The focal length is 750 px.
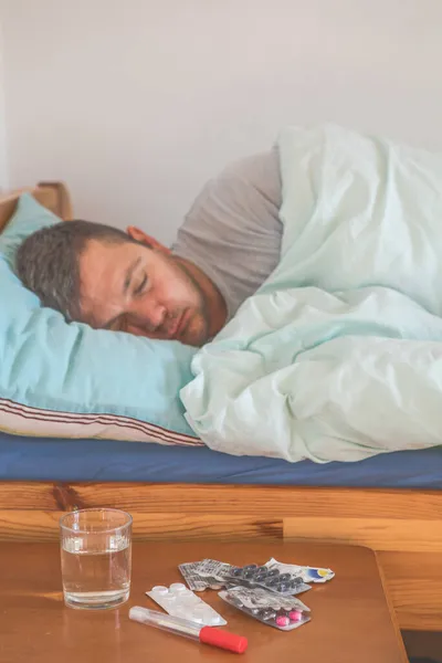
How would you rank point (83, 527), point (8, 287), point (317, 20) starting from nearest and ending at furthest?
point (83, 527), point (8, 287), point (317, 20)

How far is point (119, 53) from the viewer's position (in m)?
1.81

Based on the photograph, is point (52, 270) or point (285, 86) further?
point (285, 86)

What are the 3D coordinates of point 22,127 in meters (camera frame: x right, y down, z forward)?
(-0.49, -0.51, 1.87)

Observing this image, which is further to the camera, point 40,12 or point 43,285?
point 40,12

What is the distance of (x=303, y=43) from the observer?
5.83 ft

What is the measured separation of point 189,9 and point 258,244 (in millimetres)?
725

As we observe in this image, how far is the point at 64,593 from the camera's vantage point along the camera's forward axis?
31.8 inches

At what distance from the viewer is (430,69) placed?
1774 millimetres

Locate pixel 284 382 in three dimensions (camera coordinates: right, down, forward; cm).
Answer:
(8, 7, 96)

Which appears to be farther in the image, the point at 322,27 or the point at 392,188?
the point at 322,27

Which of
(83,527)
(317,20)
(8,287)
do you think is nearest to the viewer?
(83,527)

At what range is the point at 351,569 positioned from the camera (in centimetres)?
87

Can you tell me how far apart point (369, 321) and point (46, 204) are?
0.95 m

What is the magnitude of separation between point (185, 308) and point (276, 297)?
218mm

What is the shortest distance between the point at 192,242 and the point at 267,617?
2.88ft

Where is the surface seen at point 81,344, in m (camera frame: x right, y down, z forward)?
(-0.19, 0.02, 1.04)

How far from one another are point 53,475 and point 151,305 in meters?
0.40

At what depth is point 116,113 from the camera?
6.03 ft

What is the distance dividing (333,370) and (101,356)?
0.31 meters

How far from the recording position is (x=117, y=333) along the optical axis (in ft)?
3.58

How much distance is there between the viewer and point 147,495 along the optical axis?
951 millimetres

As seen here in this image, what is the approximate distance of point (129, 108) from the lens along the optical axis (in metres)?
1.83
